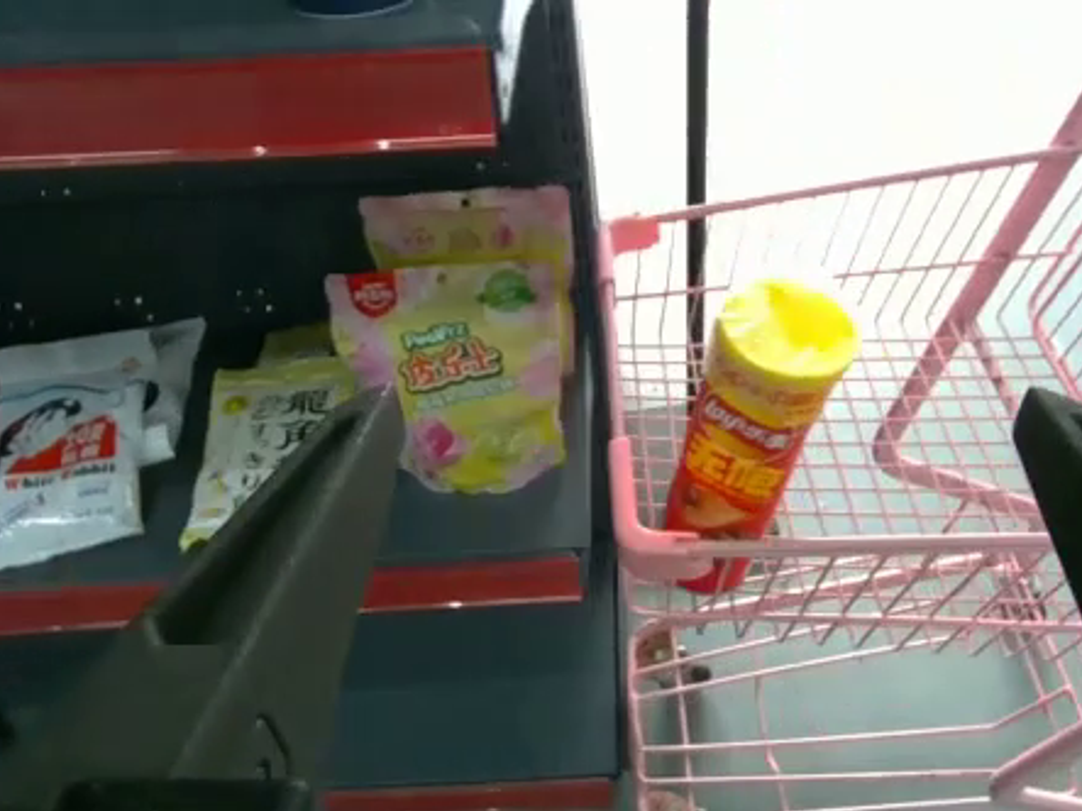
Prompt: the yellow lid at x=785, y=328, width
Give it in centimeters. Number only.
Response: 6.6

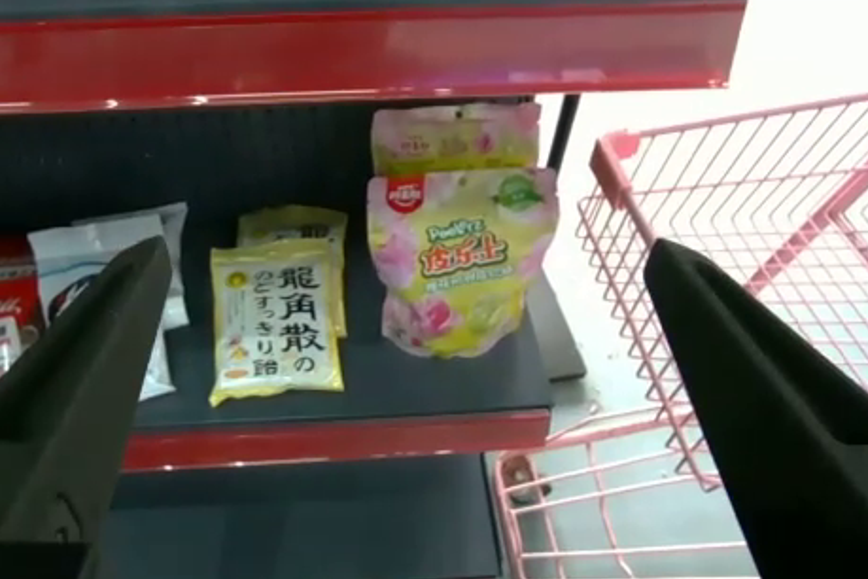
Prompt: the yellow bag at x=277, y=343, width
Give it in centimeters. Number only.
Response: 12.1

